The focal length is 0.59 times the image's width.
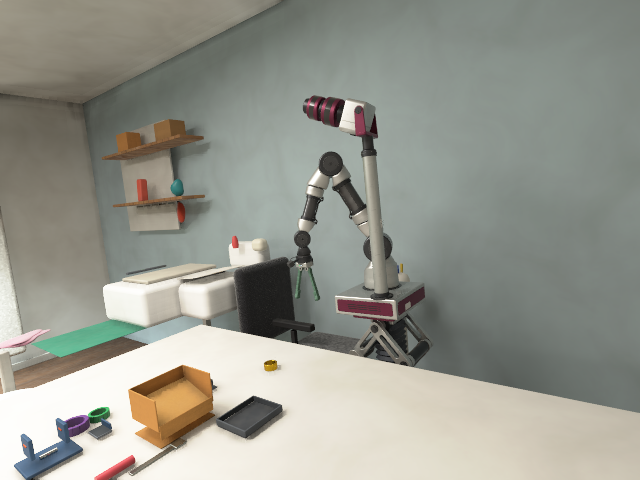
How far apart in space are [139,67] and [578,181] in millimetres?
3463

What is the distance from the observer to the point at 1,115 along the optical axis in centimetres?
372.2

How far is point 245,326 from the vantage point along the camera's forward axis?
2.249 m

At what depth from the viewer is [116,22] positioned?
2.566 metres

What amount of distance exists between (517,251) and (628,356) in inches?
24.59

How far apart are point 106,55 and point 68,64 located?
39.2 centimetres

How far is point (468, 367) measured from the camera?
210.4 centimetres

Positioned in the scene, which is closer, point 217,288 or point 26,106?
point 217,288

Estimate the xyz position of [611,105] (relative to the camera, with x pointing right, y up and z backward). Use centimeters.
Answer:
(120.6, 55.7, -158.6)

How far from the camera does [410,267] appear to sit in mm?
2223

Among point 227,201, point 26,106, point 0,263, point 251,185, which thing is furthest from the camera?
point 26,106

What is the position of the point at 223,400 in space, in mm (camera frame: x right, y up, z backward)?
(-317, -527, -1260)

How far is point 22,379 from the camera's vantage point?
3.548 metres

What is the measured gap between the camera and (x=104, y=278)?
447.4 cm

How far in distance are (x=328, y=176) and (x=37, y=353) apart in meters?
4.009

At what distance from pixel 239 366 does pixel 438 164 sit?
1.412 metres

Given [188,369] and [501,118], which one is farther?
[501,118]

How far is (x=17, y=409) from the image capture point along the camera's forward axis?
1.328m

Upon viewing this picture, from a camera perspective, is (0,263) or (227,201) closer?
(227,201)

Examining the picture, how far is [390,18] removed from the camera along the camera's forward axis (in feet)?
6.835

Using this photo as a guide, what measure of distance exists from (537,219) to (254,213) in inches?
74.48

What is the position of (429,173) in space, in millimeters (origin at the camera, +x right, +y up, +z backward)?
(594, 361, -2078)

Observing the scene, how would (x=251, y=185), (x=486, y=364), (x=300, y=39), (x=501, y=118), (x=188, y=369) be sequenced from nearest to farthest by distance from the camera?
(x=188, y=369)
(x=501, y=118)
(x=486, y=364)
(x=300, y=39)
(x=251, y=185)
